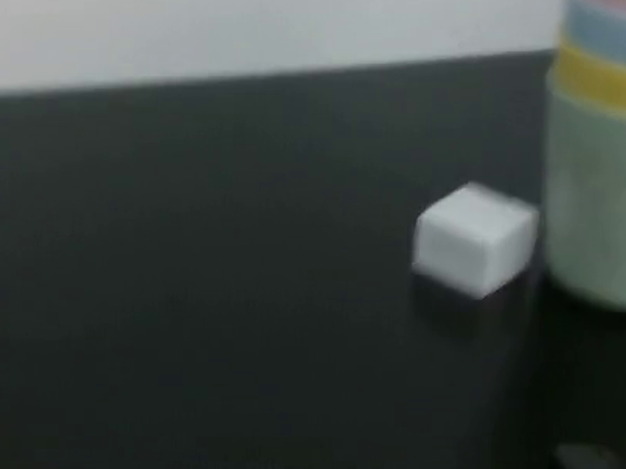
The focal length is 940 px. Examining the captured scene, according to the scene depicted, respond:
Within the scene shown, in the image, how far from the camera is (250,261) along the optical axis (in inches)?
16.09

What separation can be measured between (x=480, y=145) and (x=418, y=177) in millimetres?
57

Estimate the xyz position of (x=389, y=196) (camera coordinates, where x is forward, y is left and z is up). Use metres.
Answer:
(0.469, -0.037, 0.019)

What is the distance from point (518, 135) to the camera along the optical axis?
1.771ft

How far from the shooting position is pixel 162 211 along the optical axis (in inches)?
17.58

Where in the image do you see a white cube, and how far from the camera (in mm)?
[474,239], 380 mm

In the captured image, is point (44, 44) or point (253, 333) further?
point (44, 44)

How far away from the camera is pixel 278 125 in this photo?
547 millimetres

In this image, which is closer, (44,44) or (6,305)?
(6,305)

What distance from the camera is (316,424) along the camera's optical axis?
1.036 ft

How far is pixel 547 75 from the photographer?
24.75 inches

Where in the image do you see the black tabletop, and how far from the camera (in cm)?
(104, 357), 34.4 cm

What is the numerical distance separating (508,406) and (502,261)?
78mm

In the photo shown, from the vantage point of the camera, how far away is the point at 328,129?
542 mm

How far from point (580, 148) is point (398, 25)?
305mm

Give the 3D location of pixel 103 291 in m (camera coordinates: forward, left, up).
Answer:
(0.383, 0.086, -0.023)

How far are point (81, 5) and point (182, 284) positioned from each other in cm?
25.5

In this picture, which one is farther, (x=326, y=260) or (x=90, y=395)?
(x=326, y=260)

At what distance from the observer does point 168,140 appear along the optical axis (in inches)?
20.58
